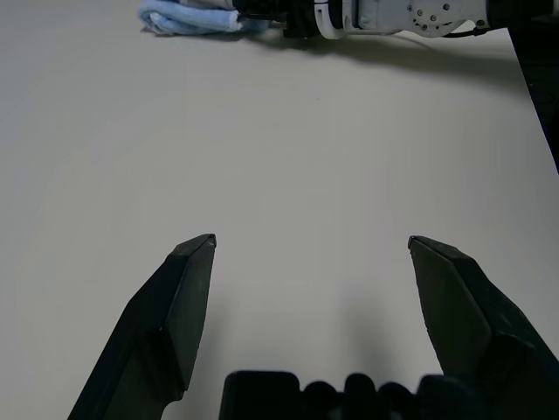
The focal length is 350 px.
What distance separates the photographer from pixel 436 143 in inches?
10.73

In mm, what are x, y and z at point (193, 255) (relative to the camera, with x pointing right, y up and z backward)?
(-25, -12, -99)

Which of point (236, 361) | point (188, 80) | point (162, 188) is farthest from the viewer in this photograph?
point (188, 80)

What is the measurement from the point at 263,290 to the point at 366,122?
0.595 feet

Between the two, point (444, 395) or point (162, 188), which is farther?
point (162, 188)

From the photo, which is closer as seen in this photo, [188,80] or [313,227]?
[313,227]

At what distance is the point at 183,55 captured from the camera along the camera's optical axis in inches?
16.82

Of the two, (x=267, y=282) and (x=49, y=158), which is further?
(x=49, y=158)

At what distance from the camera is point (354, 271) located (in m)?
0.202

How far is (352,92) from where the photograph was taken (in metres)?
0.334

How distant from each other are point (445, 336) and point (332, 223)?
0.460ft

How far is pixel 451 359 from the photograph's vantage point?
0.285 feet

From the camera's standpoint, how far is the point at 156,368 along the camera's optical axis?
77 mm

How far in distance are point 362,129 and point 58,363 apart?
267 millimetres

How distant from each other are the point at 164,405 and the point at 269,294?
4.63 inches

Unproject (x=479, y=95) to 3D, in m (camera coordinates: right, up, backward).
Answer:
(0.186, 0.108, -0.312)

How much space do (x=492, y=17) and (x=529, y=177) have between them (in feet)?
0.492

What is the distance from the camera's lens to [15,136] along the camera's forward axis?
1.116 feet

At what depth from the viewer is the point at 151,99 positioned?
36.1 cm

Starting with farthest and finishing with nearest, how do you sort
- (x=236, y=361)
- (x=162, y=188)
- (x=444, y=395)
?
(x=162, y=188), (x=236, y=361), (x=444, y=395)

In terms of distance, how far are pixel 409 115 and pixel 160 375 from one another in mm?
292

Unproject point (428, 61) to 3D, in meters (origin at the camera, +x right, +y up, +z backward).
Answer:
(0.160, 0.161, -0.361)

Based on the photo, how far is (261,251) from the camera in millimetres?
218
